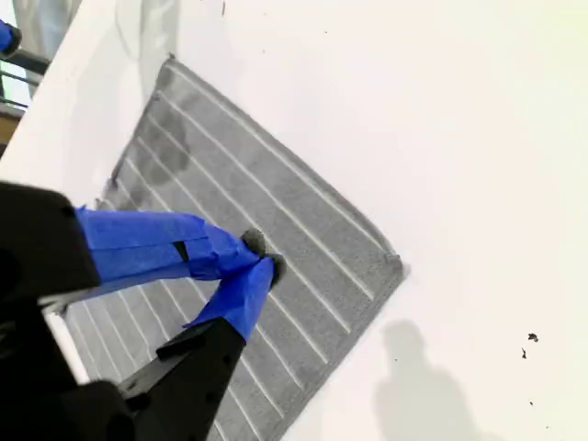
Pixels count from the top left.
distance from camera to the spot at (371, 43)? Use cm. approximately 25.3cm
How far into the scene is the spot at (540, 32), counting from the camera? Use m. approximately 0.197m
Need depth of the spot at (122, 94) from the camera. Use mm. approximately 426mm
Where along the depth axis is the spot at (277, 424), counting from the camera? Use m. approximately 0.256m
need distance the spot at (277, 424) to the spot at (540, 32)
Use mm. approximately 256mm
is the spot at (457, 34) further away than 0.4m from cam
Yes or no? no
